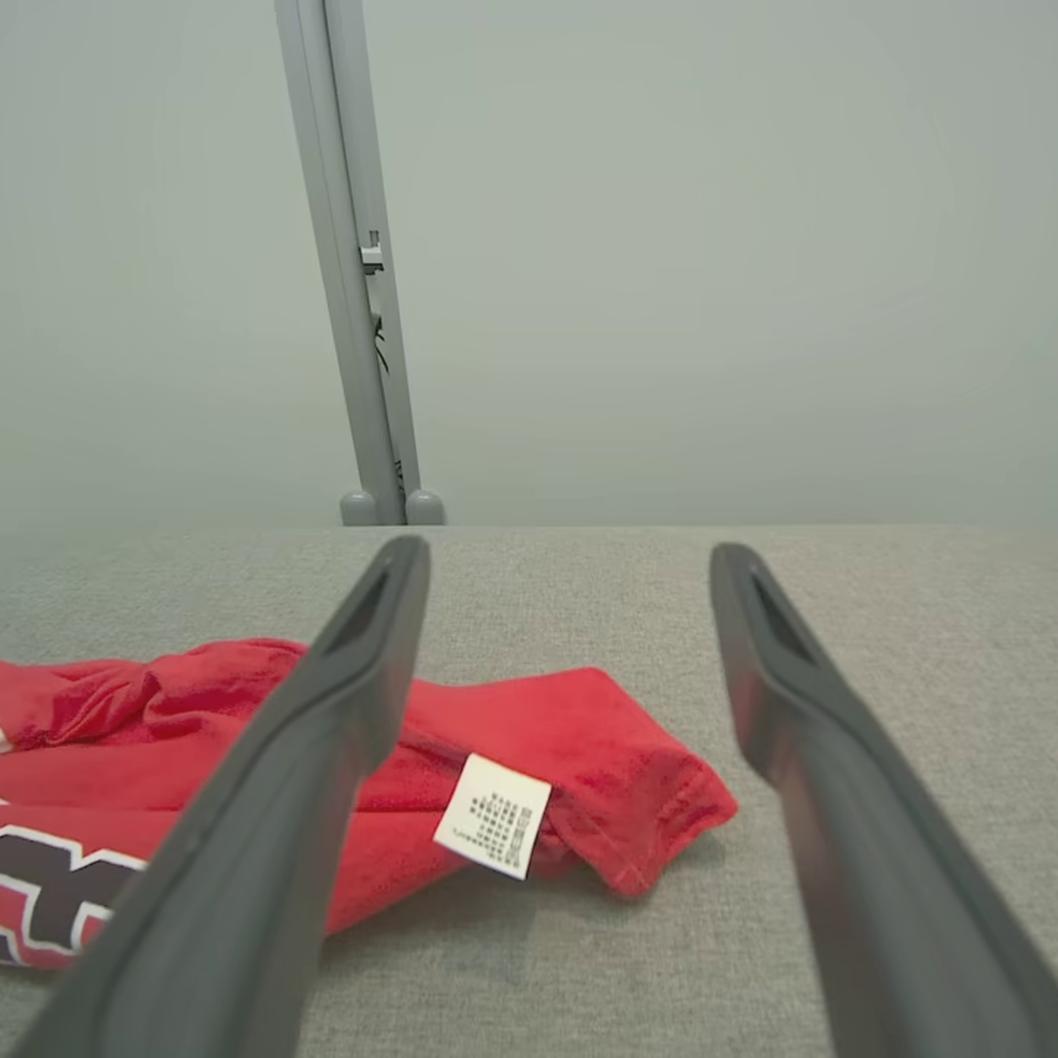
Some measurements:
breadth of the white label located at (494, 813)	0.025 m
